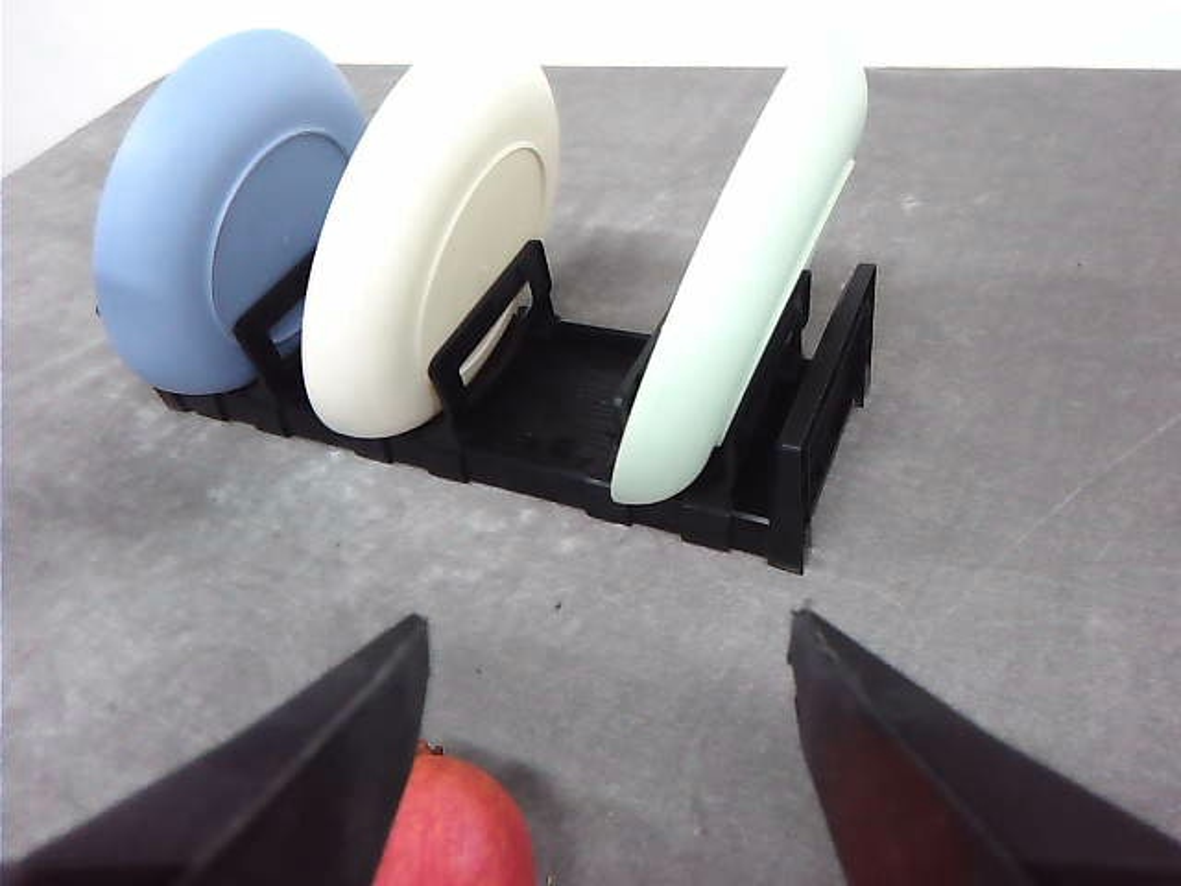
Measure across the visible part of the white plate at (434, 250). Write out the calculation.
Physical span ≈ 17.3 cm
Edges: (332, 427), (516, 59)
Span in pixels = √((516 - 332)² + (427 - 59)²) = 411 px
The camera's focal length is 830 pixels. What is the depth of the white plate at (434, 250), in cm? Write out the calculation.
Depth = focal length · physical span / span in pixels = 830 · 17.3 / 411 = 34.9 cm
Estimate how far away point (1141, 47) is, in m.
0.581
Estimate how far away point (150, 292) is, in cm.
37.6
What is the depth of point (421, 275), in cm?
33.5
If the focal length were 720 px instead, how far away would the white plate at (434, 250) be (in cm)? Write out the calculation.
Depth = focal length · physical span / span in pixels = 720 · 17.3 / 411 = 30.3 cm
